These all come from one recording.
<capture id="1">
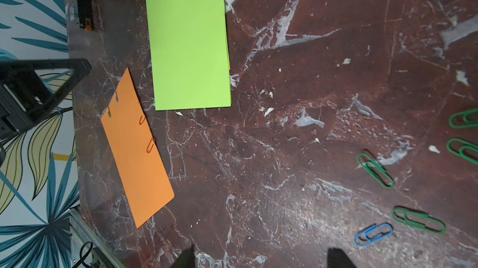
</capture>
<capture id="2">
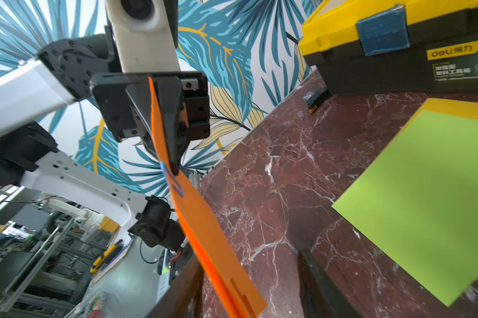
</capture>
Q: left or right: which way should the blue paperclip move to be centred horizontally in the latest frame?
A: Right.
